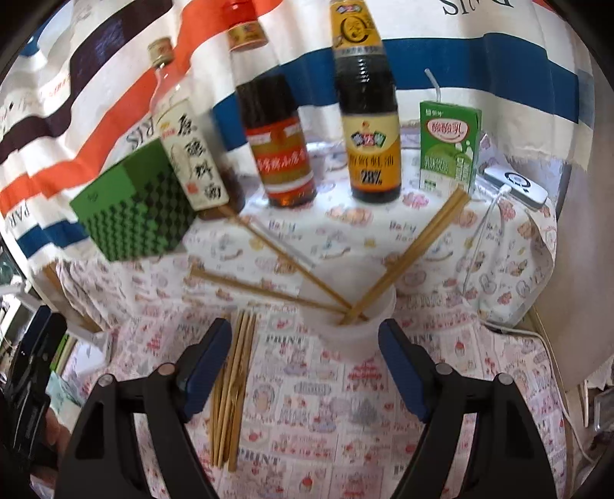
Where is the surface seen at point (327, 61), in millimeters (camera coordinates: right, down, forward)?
(22, -194, 170)

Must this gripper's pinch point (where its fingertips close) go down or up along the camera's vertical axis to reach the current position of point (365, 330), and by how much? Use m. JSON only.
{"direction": "down", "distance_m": 0.026}

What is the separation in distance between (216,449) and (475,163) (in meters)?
0.437

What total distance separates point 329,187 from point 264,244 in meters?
0.110

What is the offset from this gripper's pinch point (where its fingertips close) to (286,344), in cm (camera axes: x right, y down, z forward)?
(-2.7, 7.9, 17.5)

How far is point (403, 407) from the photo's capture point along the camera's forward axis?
8.13 inches

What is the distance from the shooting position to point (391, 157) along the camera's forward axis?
0.205 m

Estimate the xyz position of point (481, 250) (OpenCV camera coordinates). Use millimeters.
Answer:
(233, -12, 248)

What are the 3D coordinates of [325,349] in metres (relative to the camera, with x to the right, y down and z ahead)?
(0.026, 0.116, 0.287)

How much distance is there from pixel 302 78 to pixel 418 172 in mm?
189

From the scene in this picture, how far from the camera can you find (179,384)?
0.065 m

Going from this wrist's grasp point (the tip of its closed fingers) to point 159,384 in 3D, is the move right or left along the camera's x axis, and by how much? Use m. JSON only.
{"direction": "left", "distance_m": 0.052}

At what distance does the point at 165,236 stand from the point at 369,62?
288 millimetres

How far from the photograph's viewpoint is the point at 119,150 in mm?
284

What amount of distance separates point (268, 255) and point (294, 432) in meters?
0.215

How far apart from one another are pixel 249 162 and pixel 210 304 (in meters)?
0.245

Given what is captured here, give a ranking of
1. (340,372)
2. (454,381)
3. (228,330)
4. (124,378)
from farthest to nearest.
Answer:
(124,378) → (340,372) → (228,330) → (454,381)

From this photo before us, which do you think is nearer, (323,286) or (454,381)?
(454,381)

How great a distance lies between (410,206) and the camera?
23.2 centimetres

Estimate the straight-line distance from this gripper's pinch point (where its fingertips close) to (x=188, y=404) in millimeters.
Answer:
80

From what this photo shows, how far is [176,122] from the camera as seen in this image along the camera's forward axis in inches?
7.75

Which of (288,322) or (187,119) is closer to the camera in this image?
(187,119)

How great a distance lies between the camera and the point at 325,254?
279 millimetres

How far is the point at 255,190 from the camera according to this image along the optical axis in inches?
12.33

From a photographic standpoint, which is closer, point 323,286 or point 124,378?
point 323,286

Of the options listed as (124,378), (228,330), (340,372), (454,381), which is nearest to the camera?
(454,381)

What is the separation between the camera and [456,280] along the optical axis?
11.20 inches
